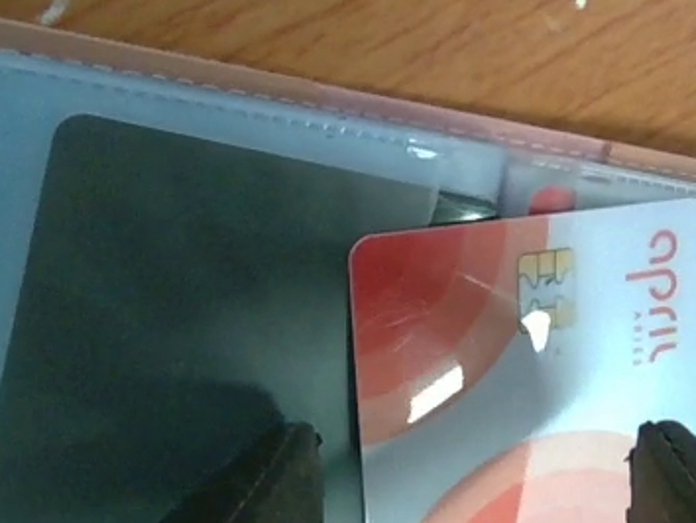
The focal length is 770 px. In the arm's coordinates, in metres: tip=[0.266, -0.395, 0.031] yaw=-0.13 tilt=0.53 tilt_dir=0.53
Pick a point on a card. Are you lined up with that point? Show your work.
Card: pixel (518, 343)
Going straight down, the gripper lands at: (454, 452)
Error right in the image ≈ 0.009 m
Error up in the image ≈ 0.013 m
Image right, in the arm's axes = (cos(yaw), sin(yaw)) = (cos(-0.13), sin(-0.13)) = (0.992, -0.130)
Image up, in the arm's axes = (-sin(yaw), cos(yaw)) = (0.130, 0.992)
Move = error right × image right + error up × image up = 0.009 × (0.992, -0.130) + 0.013 × (0.130, 0.992) = (0.011, 0.012) m
New position = tip + move = (0.266, -0.395) + (0.011, 0.012) = (0.277, -0.383) m
Distance to move = √(0.011² + 0.012²) = 0.016 m
Lined up (within 0.02 m)? 0.016 < 0.02, so yes
